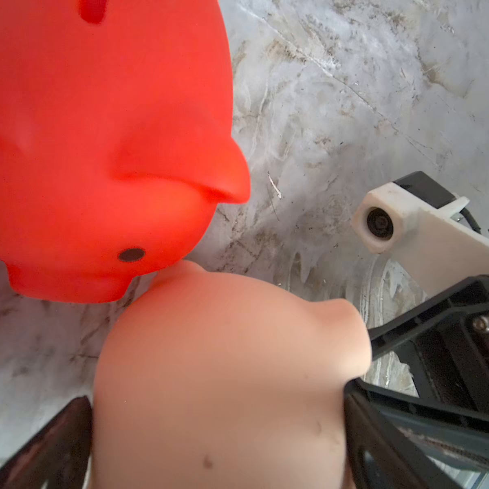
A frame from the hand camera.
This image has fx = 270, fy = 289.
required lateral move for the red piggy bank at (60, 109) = Left.
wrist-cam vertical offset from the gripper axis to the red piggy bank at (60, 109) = Up by 0.087 m.
